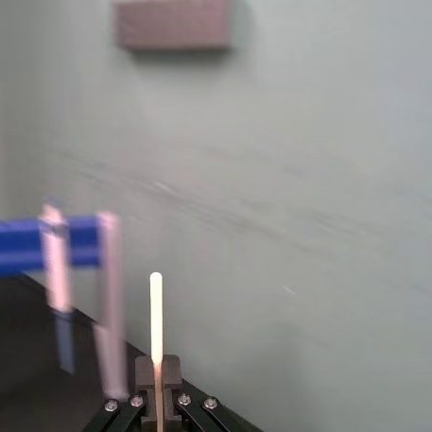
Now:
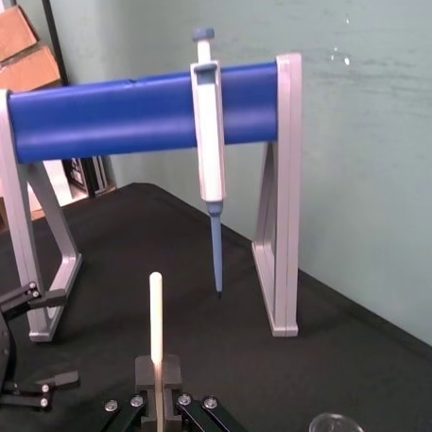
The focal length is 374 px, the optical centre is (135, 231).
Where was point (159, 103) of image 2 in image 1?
[22, 241]
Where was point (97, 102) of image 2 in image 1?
out of view
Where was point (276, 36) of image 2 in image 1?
[116, 158]
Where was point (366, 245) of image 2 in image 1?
[186, 314]
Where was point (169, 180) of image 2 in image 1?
hidden
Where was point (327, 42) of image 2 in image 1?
[150, 170]
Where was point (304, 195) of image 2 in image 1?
[143, 275]
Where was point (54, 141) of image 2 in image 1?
out of view
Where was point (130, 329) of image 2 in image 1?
[0, 408]
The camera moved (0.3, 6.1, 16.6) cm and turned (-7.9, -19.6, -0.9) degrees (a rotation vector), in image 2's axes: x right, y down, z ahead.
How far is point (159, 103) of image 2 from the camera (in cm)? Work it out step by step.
Match in image 1: (22, 241)
Lens distortion: small
With the camera's turn undone = (22, 241) rotated by (7.9, 19.6, 0.9) degrees = (153, 189)
Parallax in y = 189 − 103 = 86 px
Pixels from centre = 189 − 231 = -42 px
Depth = (focal length × move down − pixels from centre × move ahead) ÷ parallax = (374 × 6.1 − (-42) × 16.6) ÷ 86 = (2281.4 − (-697.2)) ÷ 86 = 2978.6 ÷ 86 = 34.6 cm
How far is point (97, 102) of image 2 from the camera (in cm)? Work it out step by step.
Match in image 1: out of view, so can't triangulate
Depth by eye ≈ 35.5 cm
